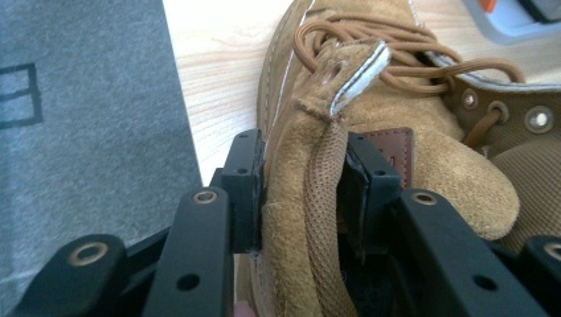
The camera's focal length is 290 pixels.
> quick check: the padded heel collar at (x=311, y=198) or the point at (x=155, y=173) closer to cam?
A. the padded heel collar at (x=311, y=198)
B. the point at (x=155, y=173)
A. the padded heel collar at (x=311, y=198)
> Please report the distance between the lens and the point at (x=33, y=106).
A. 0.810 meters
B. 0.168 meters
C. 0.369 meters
A. 0.810 meters
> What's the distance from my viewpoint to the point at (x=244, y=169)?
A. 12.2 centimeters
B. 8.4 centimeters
B. 8.4 centimeters
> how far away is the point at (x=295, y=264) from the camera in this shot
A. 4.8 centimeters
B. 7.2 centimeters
B. 7.2 centimeters
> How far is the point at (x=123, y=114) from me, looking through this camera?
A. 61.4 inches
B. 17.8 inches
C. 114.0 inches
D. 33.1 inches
D. 33.1 inches
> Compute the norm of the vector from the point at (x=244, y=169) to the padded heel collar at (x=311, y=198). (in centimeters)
2.2 centimeters
